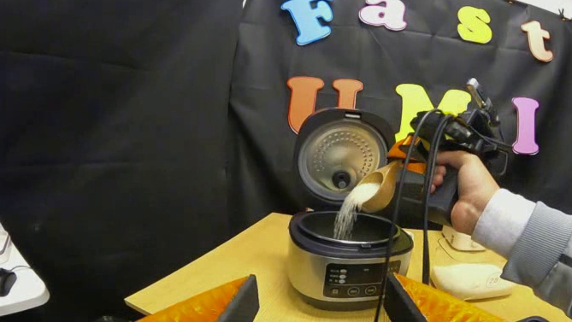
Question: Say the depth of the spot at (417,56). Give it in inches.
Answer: 37.2 inches

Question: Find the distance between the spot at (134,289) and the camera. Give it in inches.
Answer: 30.1 inches

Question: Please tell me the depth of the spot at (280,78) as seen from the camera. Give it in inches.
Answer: 43.2 inches

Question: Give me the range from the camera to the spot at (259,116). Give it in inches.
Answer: 43.1 inches

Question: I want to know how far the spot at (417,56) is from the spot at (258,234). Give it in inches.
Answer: 38.2 inches

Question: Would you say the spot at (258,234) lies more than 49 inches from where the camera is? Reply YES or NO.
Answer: NO

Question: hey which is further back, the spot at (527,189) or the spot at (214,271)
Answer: The spot at (527,189)

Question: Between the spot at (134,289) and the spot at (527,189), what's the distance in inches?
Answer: 61.8 inches

